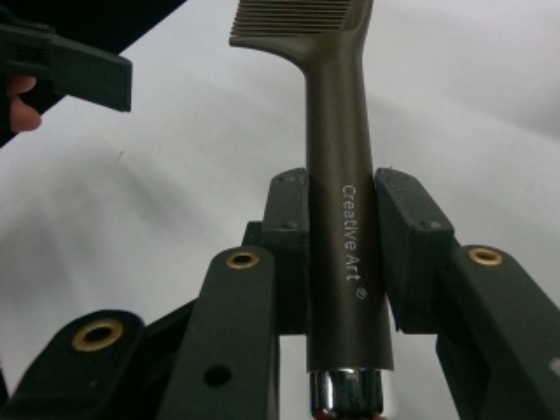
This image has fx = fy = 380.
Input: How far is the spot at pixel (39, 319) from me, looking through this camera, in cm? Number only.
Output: 24.0
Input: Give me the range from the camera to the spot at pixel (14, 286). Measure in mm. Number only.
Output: 268
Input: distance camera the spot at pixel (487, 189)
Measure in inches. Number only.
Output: 6.7
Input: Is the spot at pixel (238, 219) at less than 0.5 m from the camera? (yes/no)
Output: yes
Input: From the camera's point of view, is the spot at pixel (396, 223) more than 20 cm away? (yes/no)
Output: no
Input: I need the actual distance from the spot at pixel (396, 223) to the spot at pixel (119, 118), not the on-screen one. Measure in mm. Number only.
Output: 317
